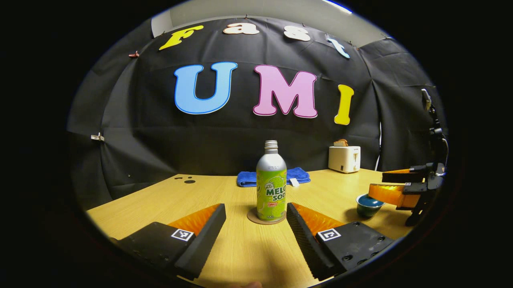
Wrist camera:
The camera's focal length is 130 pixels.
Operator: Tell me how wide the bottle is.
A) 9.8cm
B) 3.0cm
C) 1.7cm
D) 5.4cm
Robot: D
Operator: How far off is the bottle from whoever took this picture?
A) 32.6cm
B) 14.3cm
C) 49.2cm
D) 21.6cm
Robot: D
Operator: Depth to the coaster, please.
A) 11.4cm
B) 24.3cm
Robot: B
